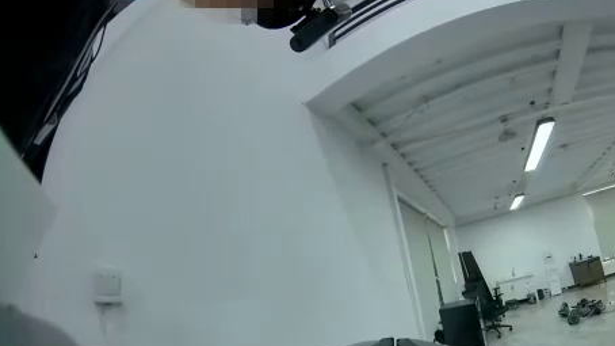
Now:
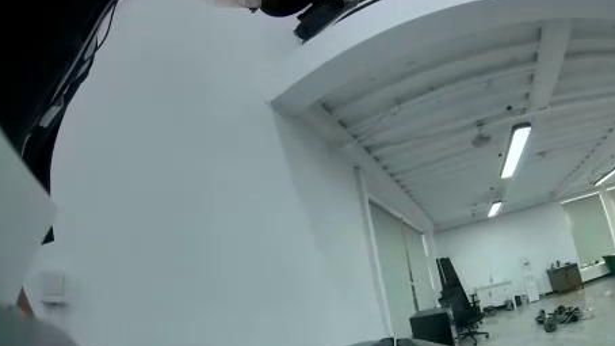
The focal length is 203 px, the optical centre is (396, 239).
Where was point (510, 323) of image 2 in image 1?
[532, 316]
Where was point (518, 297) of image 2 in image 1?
[540, 291]
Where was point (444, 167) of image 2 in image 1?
[468, 162]
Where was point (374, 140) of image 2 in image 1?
[401, 137]
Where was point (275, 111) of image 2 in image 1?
[311, 112]
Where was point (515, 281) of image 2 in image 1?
[537, 274]
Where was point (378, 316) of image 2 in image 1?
[410, 309]
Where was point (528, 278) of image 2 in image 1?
[551, 272]
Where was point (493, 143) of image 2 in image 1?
[517, 137]
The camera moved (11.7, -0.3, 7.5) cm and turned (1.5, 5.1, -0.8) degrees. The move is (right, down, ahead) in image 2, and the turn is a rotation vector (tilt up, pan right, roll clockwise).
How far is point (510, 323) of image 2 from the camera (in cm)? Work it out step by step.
Same point in image 1: (532, 316)
Lens distortion: too large to triangulate
Estimated depth ~ 388.5 cm
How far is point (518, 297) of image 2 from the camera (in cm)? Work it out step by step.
Same point in image 1: (540, 291)
Lens distortion: too large to triangulate
Estimated depth ~ 470.9 cm
